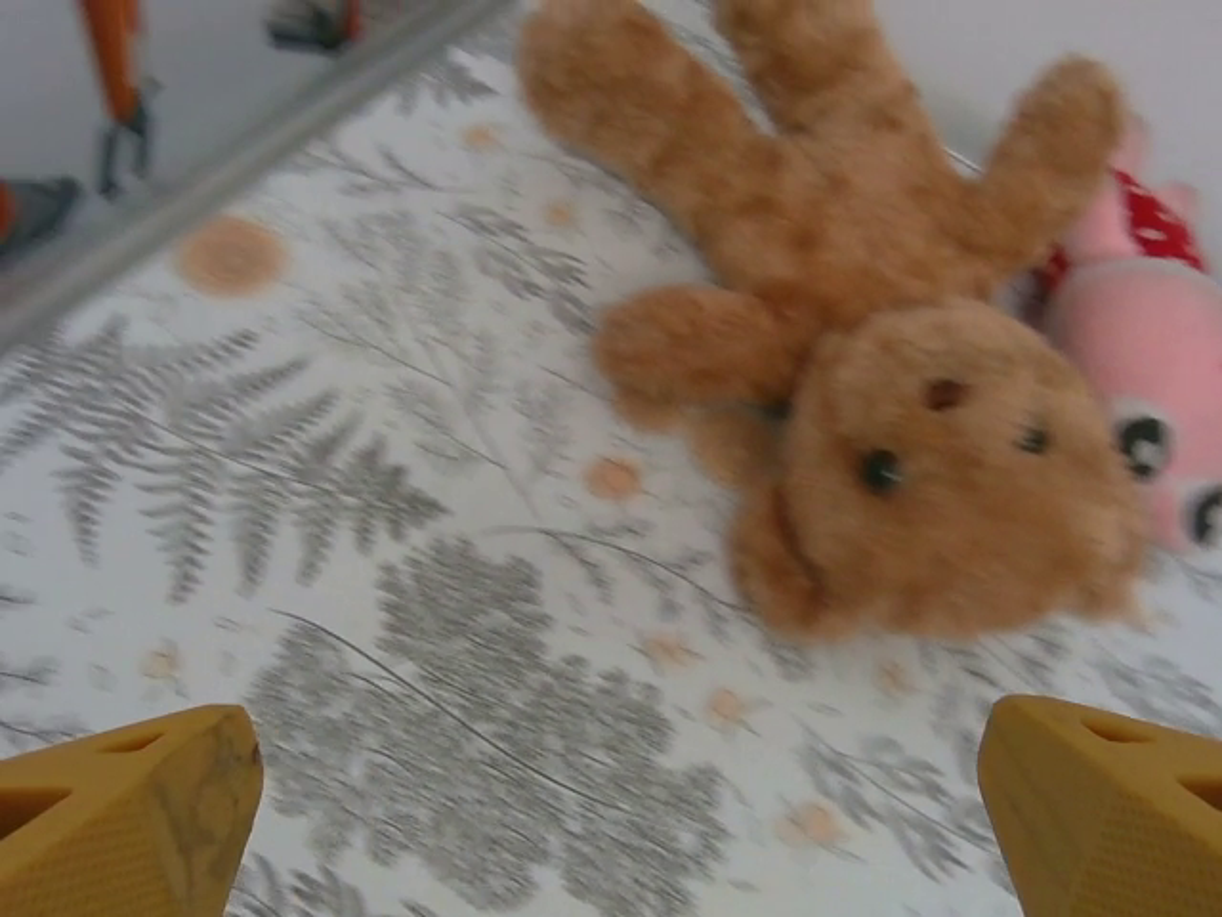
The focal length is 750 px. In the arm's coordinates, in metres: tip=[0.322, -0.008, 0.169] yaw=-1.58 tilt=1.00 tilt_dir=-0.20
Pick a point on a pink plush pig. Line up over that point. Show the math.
Pink plush pig: pixel (1131, 306)
Spot straight below the gripper: (476, 830)
Error right in the image ≈ 0.252 m
Error up in the image ≈ 0.195 m
Image right, in the arm's axes = (cos(yaw), sin(yaw)) = (cos(-1.58), sin(-1.58)) = (-0.009, -1.000)
Image up, in the arm's axes = (-sin(yaw), cos(yaw)) = (1.000, -0.009)
Move = error right × image right + error up × image up = 0.252 × (-0.009, -1.000) + 0.195 × (1.000, -0.009) = (0.193, -0.254) m
Target = tip + move = (0.322, -0.008) + (0.193, -0.254) = (0.515, -0.262) m
Distance to move = √(0.193² + (-0.254)²) = 0.319 m
Lined up already (within 0.02 m)? 0.319 ≥ 0.02, so no
